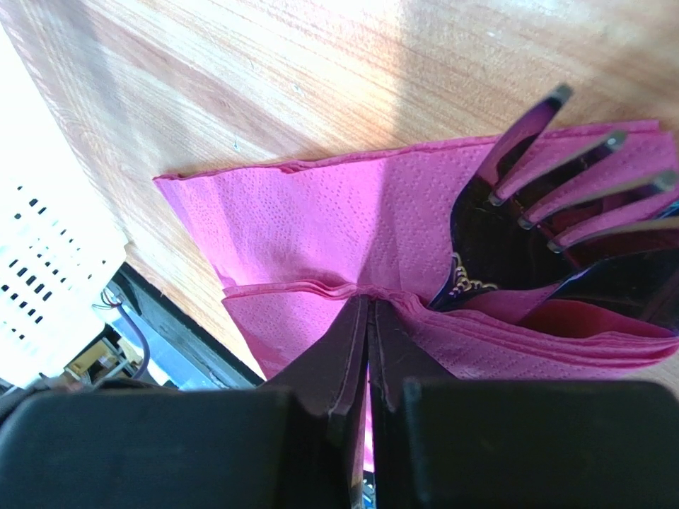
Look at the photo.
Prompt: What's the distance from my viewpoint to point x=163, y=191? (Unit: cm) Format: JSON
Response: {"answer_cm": 20.6}

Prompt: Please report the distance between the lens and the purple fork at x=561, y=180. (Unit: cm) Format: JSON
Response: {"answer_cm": 7.6}

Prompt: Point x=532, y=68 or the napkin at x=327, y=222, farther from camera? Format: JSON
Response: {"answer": "napkin at x=327, y=222"}

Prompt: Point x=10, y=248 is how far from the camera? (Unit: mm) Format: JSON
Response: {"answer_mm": 253}

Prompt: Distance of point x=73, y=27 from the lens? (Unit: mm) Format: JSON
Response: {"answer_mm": 169}

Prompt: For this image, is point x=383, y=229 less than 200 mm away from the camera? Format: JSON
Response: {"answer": true}

